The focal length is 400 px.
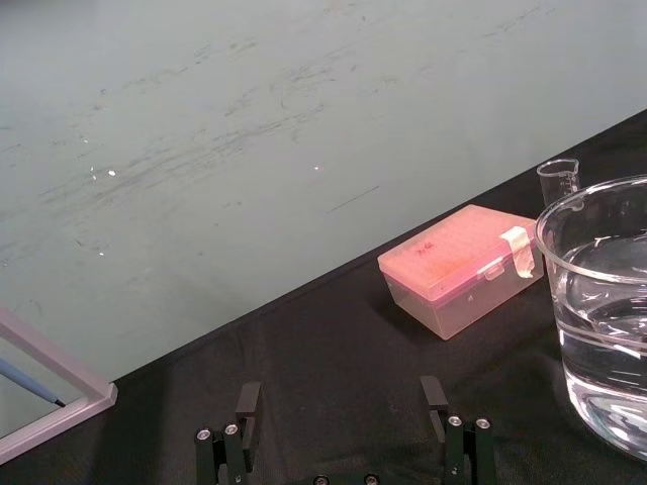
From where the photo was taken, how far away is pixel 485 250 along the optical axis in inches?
11.42

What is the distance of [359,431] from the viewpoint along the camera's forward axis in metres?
0.261

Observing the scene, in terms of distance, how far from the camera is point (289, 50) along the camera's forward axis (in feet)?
1.960

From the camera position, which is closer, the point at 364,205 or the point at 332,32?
the point at 332,32

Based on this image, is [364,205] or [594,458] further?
[364,205]

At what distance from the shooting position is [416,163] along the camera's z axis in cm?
73.7

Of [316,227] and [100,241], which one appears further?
[316,227]

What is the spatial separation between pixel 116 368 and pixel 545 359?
67.8 cm

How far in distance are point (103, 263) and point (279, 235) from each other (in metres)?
0.279

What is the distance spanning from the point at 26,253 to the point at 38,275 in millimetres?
39

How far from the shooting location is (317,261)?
74.2 cm

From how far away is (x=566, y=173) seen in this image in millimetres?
316

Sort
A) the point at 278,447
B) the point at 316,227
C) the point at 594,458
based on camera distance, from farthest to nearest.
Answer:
the point at 316,227 > the point at 278,447 > the point at 594,458

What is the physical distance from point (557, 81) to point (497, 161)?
0.619 ft

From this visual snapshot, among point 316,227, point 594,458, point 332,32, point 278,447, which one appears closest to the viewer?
point 594,458

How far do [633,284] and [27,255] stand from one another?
689mm

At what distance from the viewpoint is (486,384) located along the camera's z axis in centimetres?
25.7

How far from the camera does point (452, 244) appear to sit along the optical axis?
1.021 ft

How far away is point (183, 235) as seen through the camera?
0.643 metres

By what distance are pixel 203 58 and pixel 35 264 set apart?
15.18 inches

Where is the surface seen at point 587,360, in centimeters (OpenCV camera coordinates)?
(12.4, 5.6, 18.9)

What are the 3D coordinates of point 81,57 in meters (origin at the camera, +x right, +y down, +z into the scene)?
(-0.315, -0.238, 0.509)

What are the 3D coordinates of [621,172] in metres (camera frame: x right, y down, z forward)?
(0.316, -0.076, 0.427)
